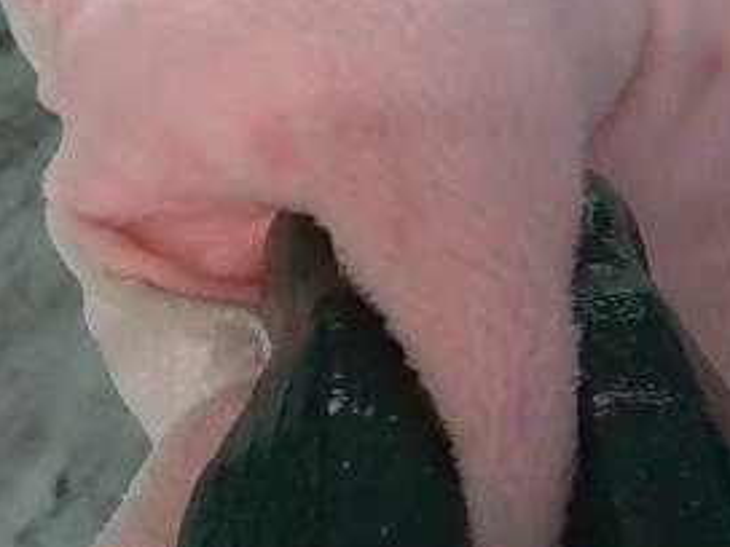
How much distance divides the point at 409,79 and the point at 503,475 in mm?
27

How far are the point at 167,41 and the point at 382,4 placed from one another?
0.024 meters

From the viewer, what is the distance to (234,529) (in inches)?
2.45

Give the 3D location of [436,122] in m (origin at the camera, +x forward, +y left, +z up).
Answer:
(0.070, -0.005, 0.010)

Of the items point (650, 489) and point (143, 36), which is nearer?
point (650, 489)

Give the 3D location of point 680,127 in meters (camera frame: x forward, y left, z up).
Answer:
(0.110, -0.032, 0.015)

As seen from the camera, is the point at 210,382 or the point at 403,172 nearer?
the point at 403,172

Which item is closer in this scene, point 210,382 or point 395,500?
point 395,500

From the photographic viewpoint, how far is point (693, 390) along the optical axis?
64 millimetres

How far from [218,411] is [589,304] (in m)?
0.029

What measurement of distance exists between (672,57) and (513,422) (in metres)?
0.063

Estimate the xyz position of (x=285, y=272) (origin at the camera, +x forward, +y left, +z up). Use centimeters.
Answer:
(7.6, 0.5, 0.0)

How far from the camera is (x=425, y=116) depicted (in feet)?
0.232

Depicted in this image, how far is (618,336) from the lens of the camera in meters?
0.066

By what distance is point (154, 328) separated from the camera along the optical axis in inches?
4.75

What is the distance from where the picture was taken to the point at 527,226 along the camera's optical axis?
0.220 feet

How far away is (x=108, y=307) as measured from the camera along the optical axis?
125mm

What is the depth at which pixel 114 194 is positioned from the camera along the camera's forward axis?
10.7 centimetres

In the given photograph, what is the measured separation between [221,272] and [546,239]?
4.7cm

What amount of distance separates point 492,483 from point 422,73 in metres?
0.027

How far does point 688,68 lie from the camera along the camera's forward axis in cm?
11.3
